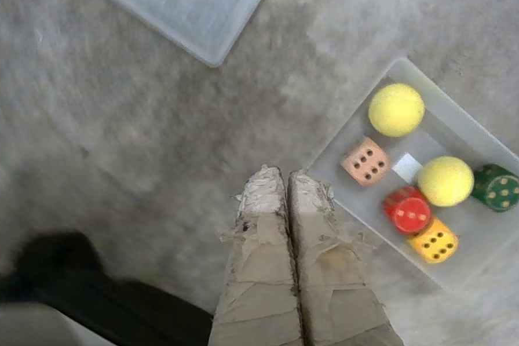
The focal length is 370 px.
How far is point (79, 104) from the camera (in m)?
0.521
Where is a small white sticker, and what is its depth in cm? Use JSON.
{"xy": [406, 167], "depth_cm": 50.5}
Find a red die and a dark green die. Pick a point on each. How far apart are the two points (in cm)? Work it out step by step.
Red die: pixel (406, 209), depth ~ 47.1 cm
Dark green die: pixel (499, 186), depth ~ 45.6 cm
Difference in the image plane ~ 11.4 cm
Depth difference = 47.1 - 45.6 = 1.5 cm
Total distance = sqrt(difference in the image plane**2 + depth difference**2) = sqrt(11.4**2 + 1.5**2) = 11.5 cm
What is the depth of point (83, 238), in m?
0.550
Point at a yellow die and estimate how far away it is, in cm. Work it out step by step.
Location: (432, 242)
Edge pixels: (420, 255), (448, 228)
Size in the image = sqrt((448 - 420)**2 + (255 - 228)**2) = 39 px
Real size ~ 4.8 cm
Depth = focal length * real size / size in the image = 370 * 4.8 / 39 = 45.5 cm
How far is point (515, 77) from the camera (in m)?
0.471
